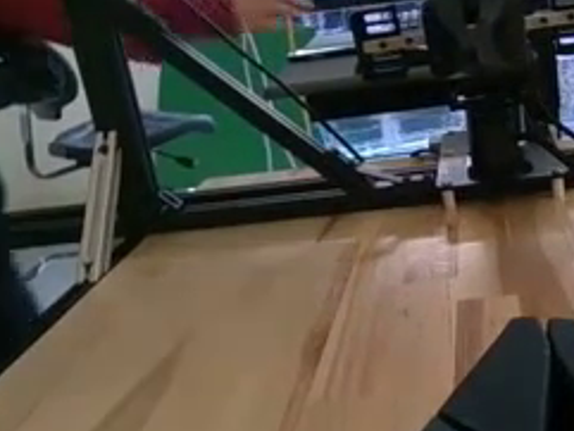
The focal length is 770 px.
So how far away from us is the surface at (115, 332) in this picture? Reply in plain English.
Maybe 61.4 cm.
Could you estimate how far the surface at (470, 210) is from the camera? Reply in plain English.
Depth: 71.6 cm.
From this vantage point, how far off is the surface at (210, 241)? Reply in plain English.
It's about 77.3 cm away.
How far away does the surface at (387, 303) sit from the point where this was shot? Reply in plain English.
It's roughly 56.5 cm from the lens.
how far is it the surface at (387, 303) to the surface at (479, 327)
Reply in plain English.
Around 8.6 cm.
Estimate how far from the lens the surface at (396, 60) is. Reply in plain English.
I'd estimate 59.2 cm.
how far away is the surface at (360, 317) from the camera in this shot
Reply in plain English.
54.9 cm or so.
Can you tell how far the surface at (479, 327) is from the camera? Reply in plain English.
Somewhere near 49.8 cm.
